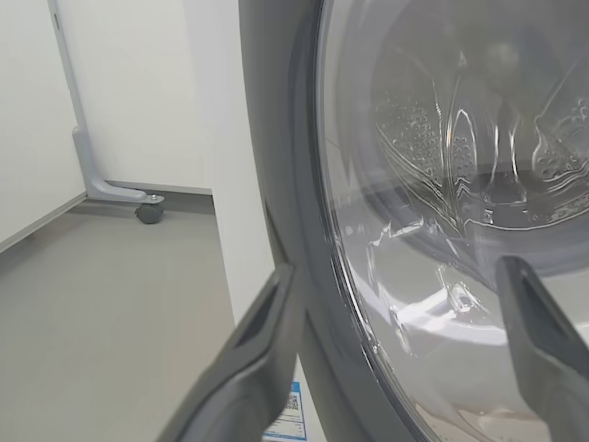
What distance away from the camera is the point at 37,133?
3.721 ft

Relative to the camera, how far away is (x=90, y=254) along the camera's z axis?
116.6 centimetres

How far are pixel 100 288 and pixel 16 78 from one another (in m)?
0.444

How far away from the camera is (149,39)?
107.8 cm

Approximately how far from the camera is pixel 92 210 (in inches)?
52.47

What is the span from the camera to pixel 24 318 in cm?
97.2

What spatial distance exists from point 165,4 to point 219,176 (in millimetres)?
689

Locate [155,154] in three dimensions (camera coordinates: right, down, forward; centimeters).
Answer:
(-31.0, -15.2, 120.6)

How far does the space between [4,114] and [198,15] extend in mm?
798

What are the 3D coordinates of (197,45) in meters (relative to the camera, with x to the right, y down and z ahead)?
(-0.079, -0.146, 0.431)

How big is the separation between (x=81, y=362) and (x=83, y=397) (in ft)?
0.264

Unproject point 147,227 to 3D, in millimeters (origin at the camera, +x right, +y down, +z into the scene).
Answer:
(-342, 16, 1263)

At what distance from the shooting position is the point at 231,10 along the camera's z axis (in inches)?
15.93

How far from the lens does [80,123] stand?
4.014 ft

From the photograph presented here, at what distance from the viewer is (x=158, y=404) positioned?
767 mm

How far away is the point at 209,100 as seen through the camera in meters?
0.453

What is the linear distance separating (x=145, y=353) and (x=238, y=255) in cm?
41.9
